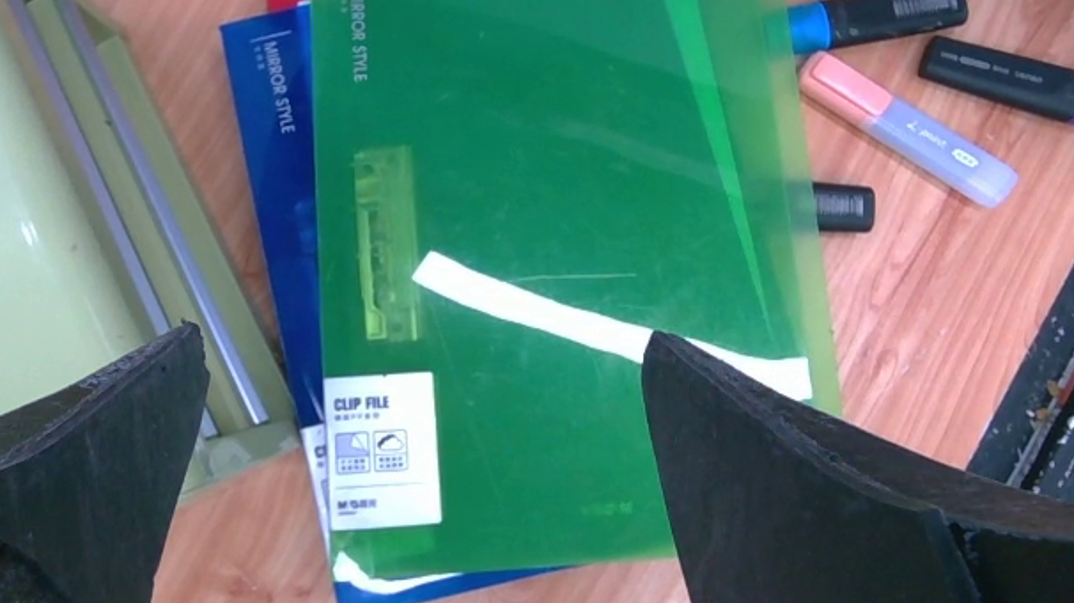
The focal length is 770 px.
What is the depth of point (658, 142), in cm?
39.2
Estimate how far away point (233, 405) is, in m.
0.34
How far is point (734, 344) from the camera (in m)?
0.37
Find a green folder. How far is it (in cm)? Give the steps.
Pixel: (564, 194)
Edge pixels: (319, 271), (817, 240)
Span in the image = √((817 − 319)² + (271 − 240)²) = 499 px
Actual span ≈ 24.9 cm
Distance = focal length × actual span / span in the image = 770 × 24.9 / 499 = 38.4 cm
